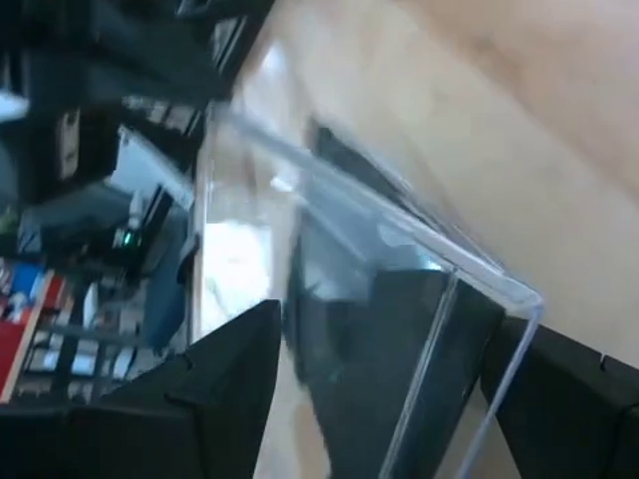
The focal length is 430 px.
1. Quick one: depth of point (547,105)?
14.0 cm
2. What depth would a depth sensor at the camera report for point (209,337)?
8.3 cm
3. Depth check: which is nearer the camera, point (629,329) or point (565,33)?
Point (629,329)
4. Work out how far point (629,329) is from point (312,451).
13.8 cm
